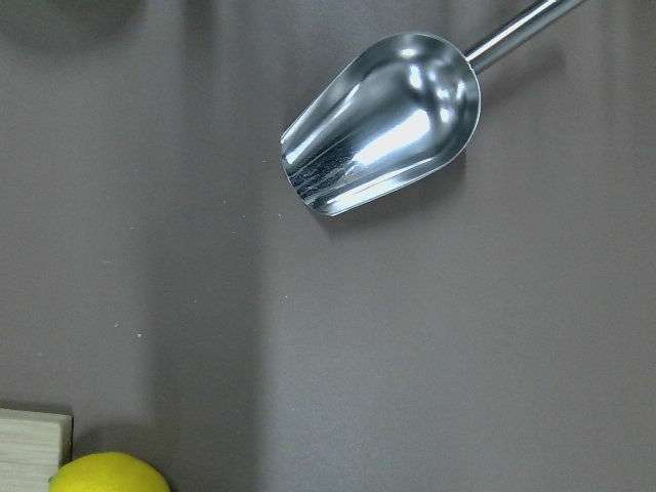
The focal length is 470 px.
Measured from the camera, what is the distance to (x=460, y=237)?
1.193ft

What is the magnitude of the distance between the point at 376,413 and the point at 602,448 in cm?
17.6

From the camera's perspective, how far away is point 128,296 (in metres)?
0.368

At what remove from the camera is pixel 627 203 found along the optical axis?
361 mm

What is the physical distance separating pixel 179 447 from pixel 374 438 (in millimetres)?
152

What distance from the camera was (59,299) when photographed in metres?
0.369

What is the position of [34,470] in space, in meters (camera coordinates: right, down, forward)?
(-0.222, 0.171, 0.355)

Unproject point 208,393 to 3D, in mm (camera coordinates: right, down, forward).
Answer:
(-94, 115, 368)

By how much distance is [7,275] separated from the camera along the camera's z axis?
36.9 cm

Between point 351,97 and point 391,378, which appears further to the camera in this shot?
point 391,378

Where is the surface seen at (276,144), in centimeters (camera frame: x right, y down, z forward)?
(-4.1, -7.7, 36.5)

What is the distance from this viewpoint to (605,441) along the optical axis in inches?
14.34

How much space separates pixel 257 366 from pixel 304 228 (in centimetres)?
11.3

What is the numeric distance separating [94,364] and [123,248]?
93mm

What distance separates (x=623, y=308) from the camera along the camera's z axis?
0.363 metres

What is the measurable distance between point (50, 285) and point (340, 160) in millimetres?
245

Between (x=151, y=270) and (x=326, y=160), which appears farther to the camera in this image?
(x=151, y=270)

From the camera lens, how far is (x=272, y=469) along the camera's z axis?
36.8 cm

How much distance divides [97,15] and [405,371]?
36.3 centimetres

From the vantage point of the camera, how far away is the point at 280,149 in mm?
364
